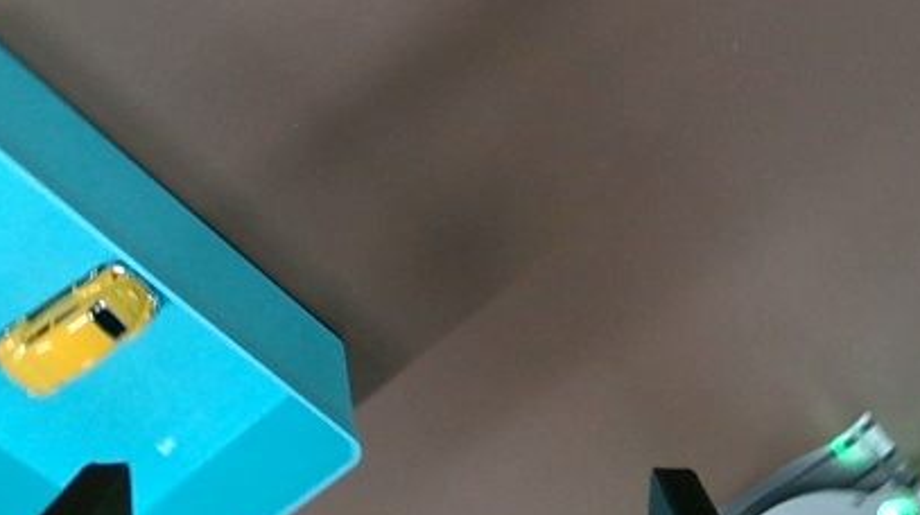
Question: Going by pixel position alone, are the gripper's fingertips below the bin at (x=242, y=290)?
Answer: Yes

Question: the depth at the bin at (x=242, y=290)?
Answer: 50.9 cm

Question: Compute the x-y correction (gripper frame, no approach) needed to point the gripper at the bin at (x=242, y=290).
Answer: Left 11.1 cm, down 4.8 cm

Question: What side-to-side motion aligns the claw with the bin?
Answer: Left 11.1 cm

